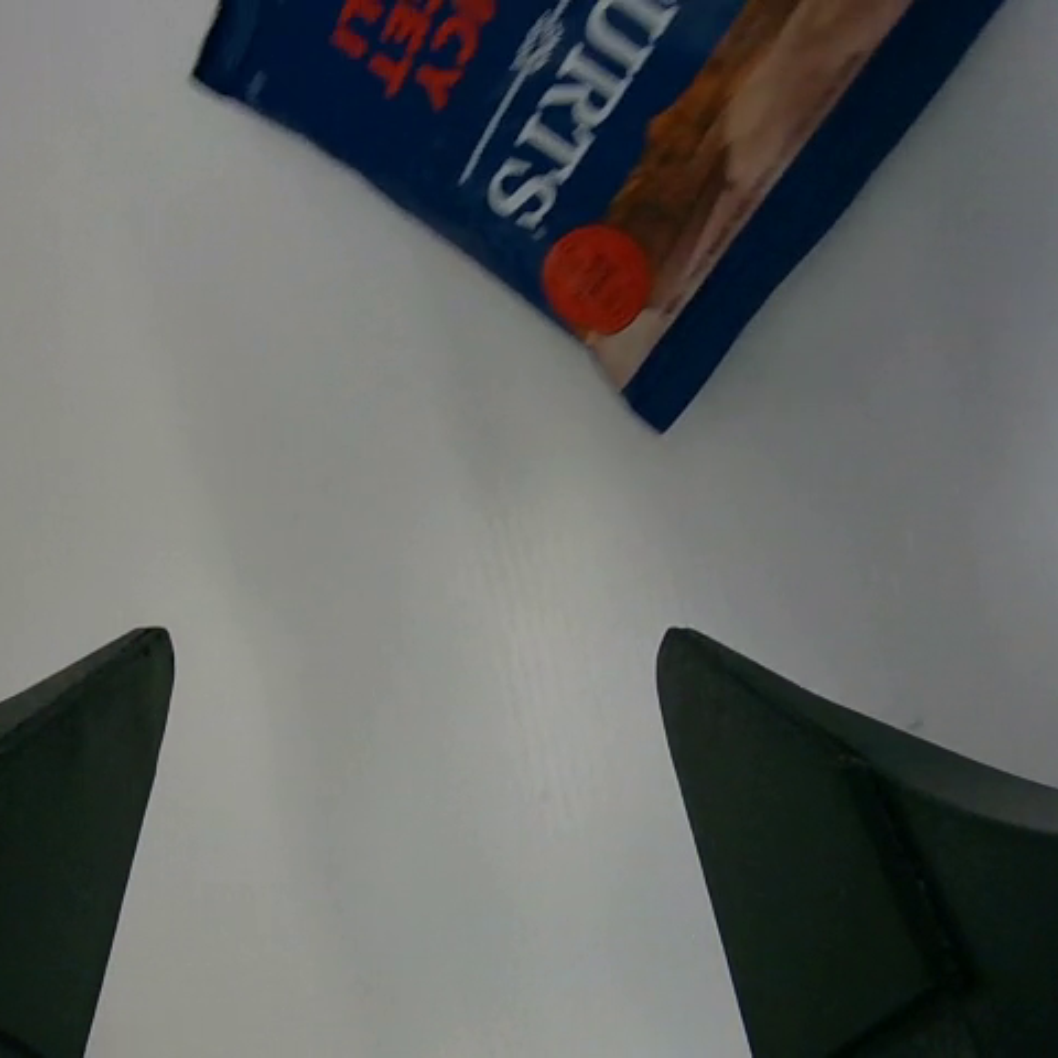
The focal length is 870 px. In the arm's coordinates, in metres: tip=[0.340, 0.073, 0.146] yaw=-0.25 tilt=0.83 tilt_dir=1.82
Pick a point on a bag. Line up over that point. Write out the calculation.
Bag: pixel (640, 159)
Where the gripper would land: (620, 535)
Error right in the picture ≈ 0.008 m
Error up in the picture ≈ 0.104 m
Picture right, in the arm's axes = (cos(yaw), sin(yaw)) = (cos(-0.25), sin(-0.25)) = (0.969, -0.247)
Picture up, in the arm's axes = (-sin(yaw), cos(yaw)) = (0.247, 0.969)
Move = error right · picture right + error up · picture up = 0.008 · (0.969, -0.247) + 0.104 · (0.247, 0.969) = (0.033, 0.099) m
Target = tip + move = (0.340, 0.073) + (0.033, 0.099) = (0.373, 0.172) m
Length of the move = √(0.033² + 0.099²) = 0.104 m
Lined up already (within 0.02 m)? 0.104 ≥ 0.02, so no
